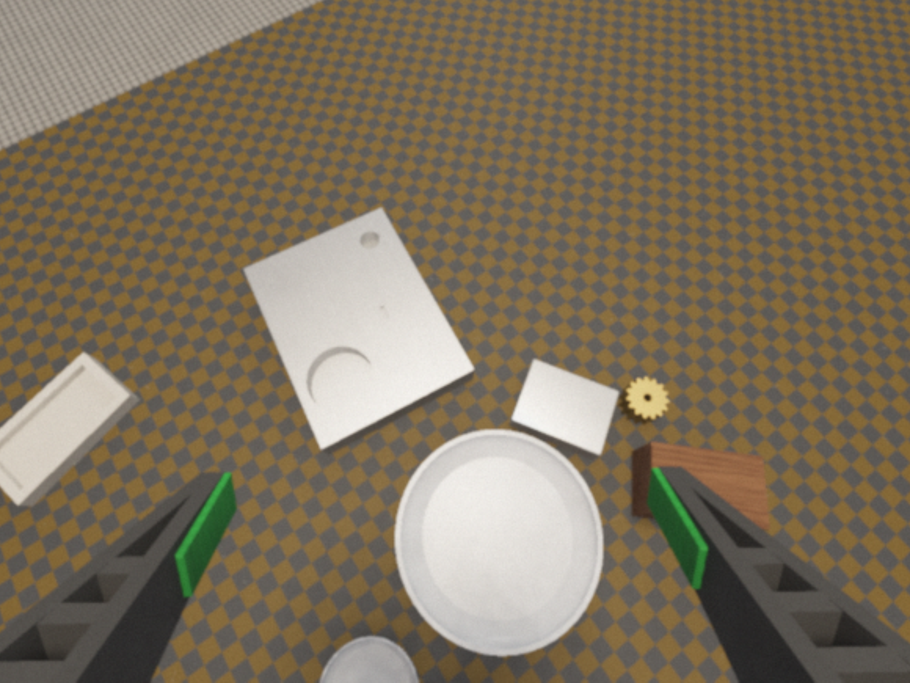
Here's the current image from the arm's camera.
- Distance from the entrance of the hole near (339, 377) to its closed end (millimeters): 18
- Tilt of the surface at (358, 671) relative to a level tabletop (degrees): 0
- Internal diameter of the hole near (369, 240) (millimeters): 17
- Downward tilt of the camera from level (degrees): 71
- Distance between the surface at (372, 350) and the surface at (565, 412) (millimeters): 155
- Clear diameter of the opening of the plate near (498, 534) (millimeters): 140
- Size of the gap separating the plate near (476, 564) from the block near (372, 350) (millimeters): 37
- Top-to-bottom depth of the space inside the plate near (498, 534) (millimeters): 13
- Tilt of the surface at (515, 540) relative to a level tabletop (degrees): 0
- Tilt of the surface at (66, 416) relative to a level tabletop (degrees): 0
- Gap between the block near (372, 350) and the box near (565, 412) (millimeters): 40
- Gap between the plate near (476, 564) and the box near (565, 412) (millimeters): 5
